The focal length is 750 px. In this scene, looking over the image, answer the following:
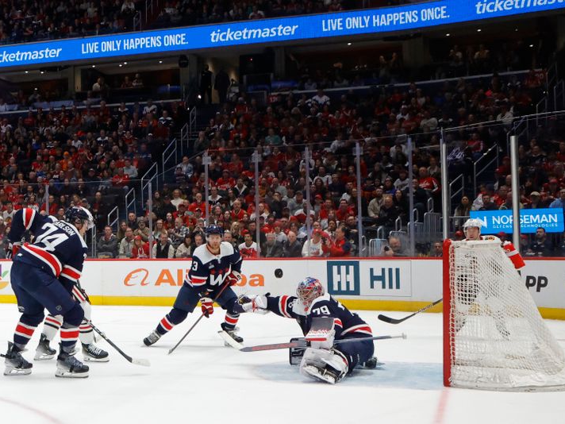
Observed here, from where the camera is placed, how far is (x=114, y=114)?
1948 cm

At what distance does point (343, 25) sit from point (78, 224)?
12540 mm

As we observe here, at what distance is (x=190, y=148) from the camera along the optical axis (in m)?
17.3

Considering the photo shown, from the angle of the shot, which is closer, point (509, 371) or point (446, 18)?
point (509, 371)

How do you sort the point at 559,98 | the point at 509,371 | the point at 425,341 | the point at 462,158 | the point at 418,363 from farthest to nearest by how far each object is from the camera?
1. the point at 559,98
2. the point at 462,158
3. the point at 425,341
4. the point at 418,363
5. the point at 509,371

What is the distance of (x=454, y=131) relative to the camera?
9283mm

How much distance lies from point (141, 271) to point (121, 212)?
0.94m

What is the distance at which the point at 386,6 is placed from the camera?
16.6 metres

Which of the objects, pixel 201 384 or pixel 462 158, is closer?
pixel 201 384

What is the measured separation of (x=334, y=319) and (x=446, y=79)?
39.7ft

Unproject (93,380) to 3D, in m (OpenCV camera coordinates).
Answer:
(-1.32, 1.17, 5.23)

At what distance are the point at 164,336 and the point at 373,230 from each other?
3313mm

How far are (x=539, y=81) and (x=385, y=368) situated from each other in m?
11.0

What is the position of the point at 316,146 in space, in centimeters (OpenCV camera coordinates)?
(46, -88, 1012)

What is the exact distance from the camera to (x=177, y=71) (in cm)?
2282

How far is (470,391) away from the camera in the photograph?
464 centimetres

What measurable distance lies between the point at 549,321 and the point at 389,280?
2.14m

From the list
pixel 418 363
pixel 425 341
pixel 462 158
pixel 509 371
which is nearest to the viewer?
pixel 509 371

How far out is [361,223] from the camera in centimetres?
985

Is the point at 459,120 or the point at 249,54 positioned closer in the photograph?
the point at 459,120

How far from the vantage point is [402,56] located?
19125mm

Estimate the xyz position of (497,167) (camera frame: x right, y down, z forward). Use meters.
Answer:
(2.52, -0.53, 8.78)

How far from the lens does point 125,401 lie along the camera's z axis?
452cm
